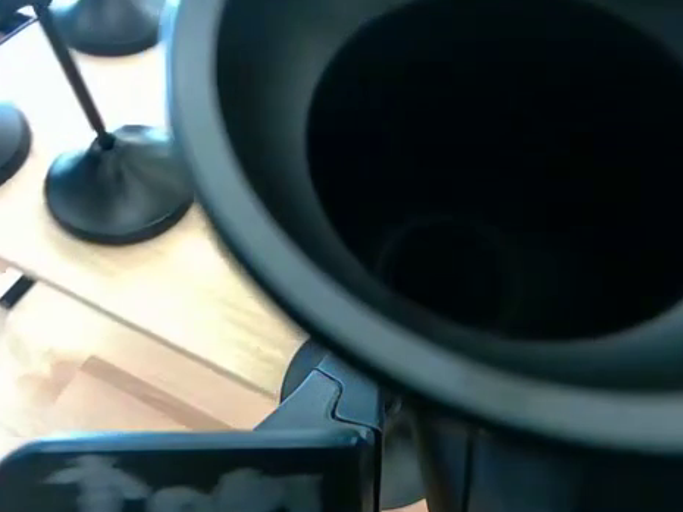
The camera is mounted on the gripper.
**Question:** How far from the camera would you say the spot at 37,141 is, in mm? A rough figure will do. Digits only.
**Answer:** 242

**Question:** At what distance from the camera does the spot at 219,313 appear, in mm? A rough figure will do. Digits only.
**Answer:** 205

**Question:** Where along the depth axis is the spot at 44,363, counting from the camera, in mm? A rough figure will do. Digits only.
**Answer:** 331

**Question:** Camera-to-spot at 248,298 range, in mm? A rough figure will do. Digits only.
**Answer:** 209

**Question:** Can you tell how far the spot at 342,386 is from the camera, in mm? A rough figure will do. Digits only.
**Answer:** 70

